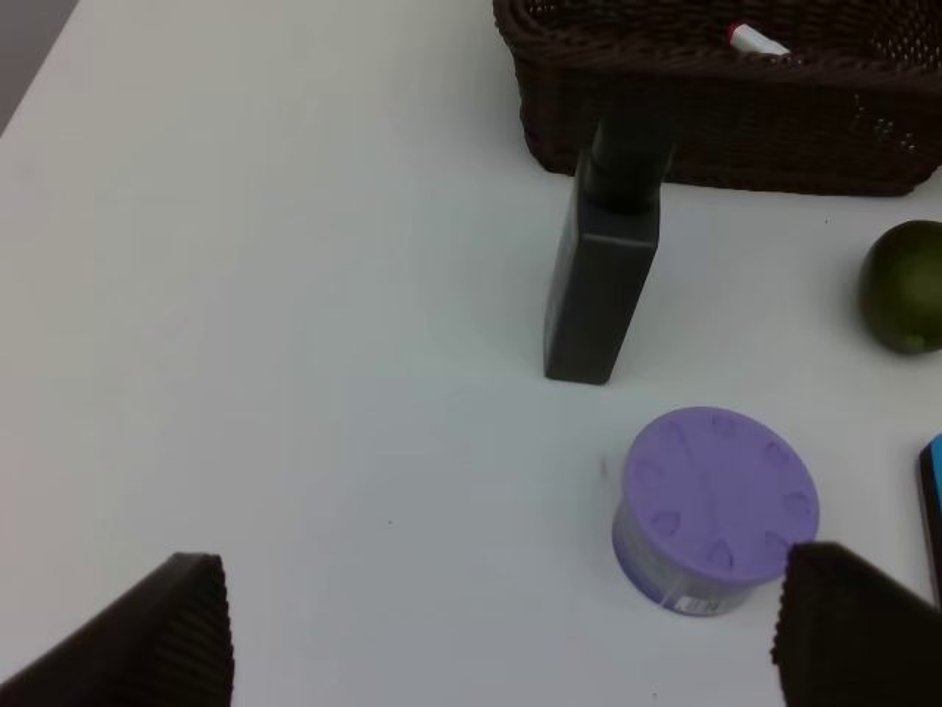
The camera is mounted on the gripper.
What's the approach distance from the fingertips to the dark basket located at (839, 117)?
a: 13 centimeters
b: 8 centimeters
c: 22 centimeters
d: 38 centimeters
d
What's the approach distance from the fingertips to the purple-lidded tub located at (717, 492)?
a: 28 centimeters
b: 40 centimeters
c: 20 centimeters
c
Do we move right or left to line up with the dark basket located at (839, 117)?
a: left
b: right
b
